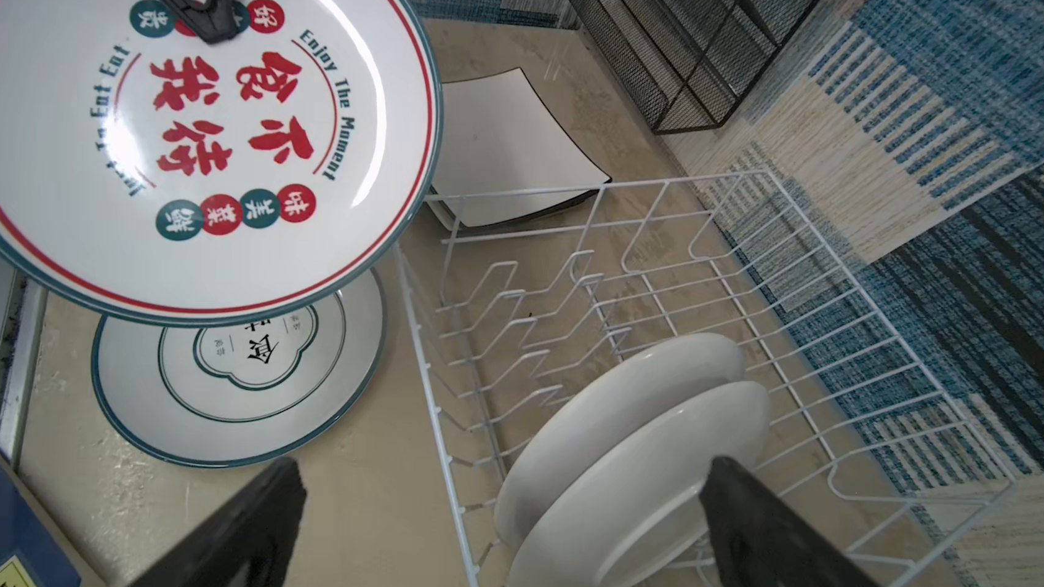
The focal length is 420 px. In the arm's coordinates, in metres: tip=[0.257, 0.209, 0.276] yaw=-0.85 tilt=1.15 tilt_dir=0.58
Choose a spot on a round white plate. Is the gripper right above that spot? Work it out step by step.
Round white plate: pixel (216, 397)
Spot straight below the gripper: (388, 559)
Error right in the picture ≈ -0.141 m
Error up in the picture ≈ 0.092 m
Picture right, in the arm's axes = (cos(yaw), sin(yaw)) = (cos(-0.85), sin(-0.85)) = (0.660, -0.751)
Picture up, in the arm's axes = (-sin(yaw), cos(yaw)) = (0.751, 0.660)
Move = error right × picture right + error up × picture up = -0.141 × (0.660, -0.751) + 0.092 × (0.751, 0.660) = (-0.024, 0.167) m
Goal = tip + move = (0.257, 0.209) + (-0.024, 0.167) = (0.233, 0.376) m
Length of the move = √((-0.024)² + 0.167²) = 0.169 m
Lined up (within 0.02 m)? 0.169 ≥ 0.02, so no
